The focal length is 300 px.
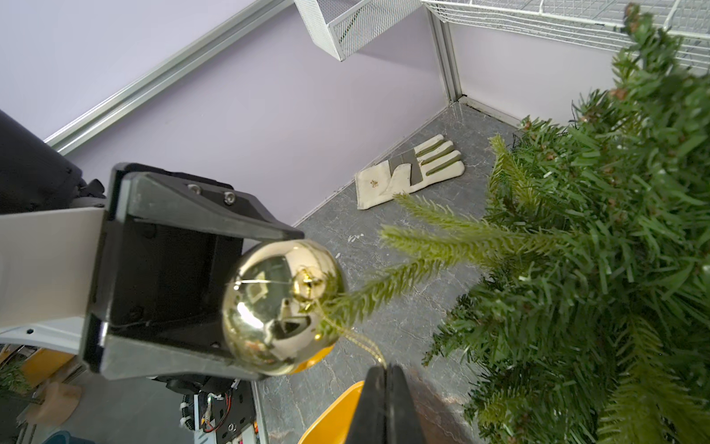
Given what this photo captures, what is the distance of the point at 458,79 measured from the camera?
30.47 inches

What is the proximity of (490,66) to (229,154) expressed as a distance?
1.961 ft

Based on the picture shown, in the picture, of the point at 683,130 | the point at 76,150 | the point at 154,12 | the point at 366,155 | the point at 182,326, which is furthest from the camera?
the point at 366,155

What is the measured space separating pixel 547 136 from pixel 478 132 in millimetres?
544

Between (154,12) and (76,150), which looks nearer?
(154,12)

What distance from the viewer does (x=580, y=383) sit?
0.153 meters

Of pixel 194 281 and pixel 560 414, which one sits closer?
pixel 560 414

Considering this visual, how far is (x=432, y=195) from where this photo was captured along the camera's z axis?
0.626 metres

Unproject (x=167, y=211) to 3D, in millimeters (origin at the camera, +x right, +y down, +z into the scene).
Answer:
(-89, -5, 153)

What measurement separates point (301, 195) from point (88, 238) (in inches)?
23.95

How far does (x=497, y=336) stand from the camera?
5.98 inches

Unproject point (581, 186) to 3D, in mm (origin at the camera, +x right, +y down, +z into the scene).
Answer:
(125, -18, 152)

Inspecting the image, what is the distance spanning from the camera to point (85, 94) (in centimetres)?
53.1

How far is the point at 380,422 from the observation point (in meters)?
0.070

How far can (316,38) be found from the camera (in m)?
0.575

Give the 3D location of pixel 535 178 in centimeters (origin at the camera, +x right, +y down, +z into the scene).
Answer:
(12.0, -2.7, 18.7)

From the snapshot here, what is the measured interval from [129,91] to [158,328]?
1.732 ft

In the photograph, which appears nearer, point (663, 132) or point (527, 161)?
point (663, 132)

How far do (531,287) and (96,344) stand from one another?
0.676 feet

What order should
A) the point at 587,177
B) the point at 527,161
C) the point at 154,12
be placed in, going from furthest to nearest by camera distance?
the point at 154,12 → the point at 527,161 → the point at 587,177

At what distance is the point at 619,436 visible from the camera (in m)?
0.133

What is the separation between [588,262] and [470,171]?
527mm

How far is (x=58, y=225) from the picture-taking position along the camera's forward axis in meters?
0.149
